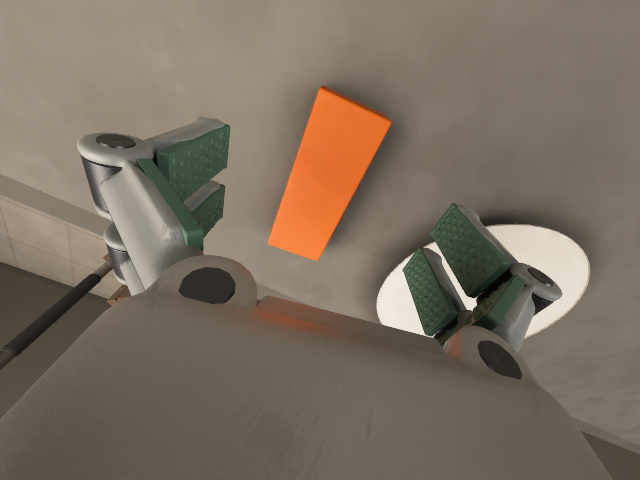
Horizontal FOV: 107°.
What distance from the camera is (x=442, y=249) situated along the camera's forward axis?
117 mm

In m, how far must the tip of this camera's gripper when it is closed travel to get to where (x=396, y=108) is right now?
0.098

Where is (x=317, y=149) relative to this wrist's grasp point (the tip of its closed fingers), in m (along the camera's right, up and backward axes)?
(-0.008, 0.045, -0.034)

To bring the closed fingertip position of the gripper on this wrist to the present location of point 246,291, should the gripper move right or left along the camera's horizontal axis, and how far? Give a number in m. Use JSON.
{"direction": "left", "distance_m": 0.019}

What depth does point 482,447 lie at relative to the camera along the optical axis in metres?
0.031

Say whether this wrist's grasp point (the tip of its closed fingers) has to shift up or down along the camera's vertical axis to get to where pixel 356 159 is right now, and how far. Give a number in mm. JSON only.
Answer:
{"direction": "up", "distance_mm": 39}

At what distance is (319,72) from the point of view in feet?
0.516

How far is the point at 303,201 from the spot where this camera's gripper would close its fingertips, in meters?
0.063

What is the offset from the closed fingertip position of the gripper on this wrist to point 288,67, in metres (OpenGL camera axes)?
(-0.027, 0.098, -0.029)

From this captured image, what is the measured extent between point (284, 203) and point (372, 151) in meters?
0.076

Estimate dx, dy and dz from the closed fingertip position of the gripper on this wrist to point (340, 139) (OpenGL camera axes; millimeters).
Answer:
(8, 50, -29)

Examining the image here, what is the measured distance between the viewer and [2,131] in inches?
7.70

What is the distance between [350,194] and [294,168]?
0.046 meters

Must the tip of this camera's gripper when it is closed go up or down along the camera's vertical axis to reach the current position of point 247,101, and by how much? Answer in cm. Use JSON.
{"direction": "up", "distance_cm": 8.3}

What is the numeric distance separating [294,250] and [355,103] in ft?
0.412

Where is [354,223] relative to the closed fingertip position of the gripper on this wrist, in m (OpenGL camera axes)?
(0.027, -0.001, -0.097)

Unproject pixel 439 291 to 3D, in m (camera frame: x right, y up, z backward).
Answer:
(0.056, -0.024, -0.112)

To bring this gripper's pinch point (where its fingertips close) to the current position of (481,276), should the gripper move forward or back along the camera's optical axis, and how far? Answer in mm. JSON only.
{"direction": "back", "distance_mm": 37}

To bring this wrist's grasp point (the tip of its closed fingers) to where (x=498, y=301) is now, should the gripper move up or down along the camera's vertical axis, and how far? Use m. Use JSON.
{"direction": "down", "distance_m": 0.033}

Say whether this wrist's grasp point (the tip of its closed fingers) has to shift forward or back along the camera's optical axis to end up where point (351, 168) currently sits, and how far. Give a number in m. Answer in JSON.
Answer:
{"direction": "forward", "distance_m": 0.040}
